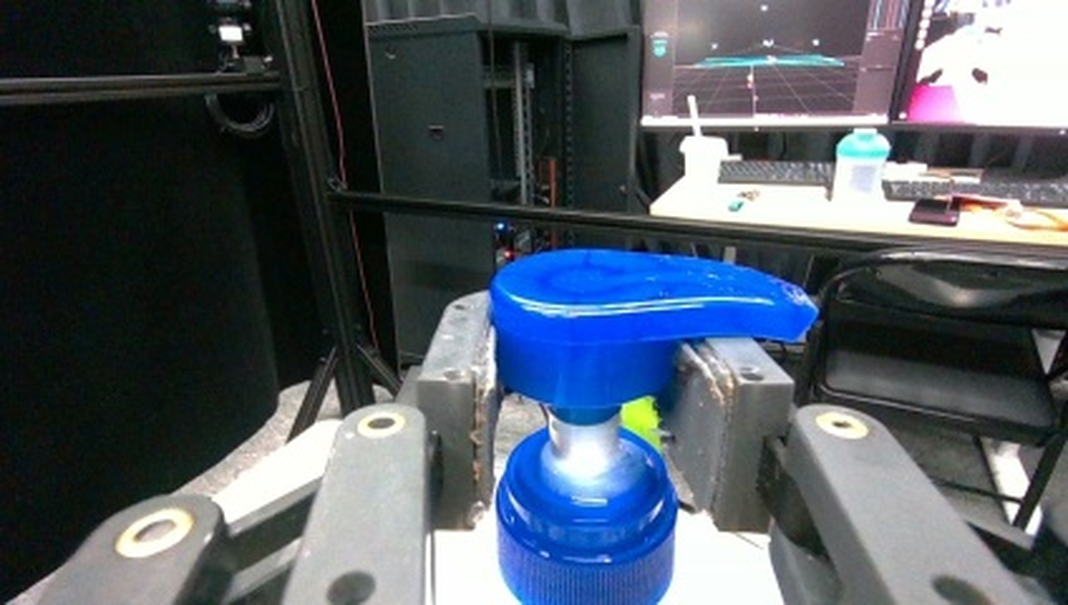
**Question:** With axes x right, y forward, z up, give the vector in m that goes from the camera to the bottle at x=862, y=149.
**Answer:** (0.618, 1.020, 0.285)

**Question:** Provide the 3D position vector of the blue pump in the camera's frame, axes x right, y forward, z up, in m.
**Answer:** (0.007, 0.090, -0.038)

